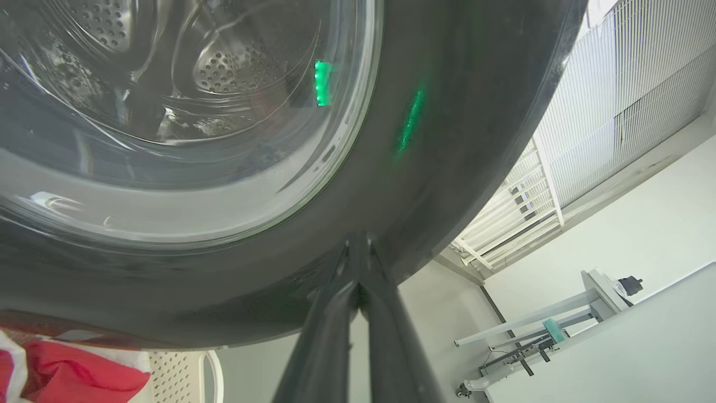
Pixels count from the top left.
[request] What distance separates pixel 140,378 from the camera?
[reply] 37.4 centimetres
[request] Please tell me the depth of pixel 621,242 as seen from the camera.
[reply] 213.1 centimetres
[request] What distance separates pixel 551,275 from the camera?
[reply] 237.5 centimetres
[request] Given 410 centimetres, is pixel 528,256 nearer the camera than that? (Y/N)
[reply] Y
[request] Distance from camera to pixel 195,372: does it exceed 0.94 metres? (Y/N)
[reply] N
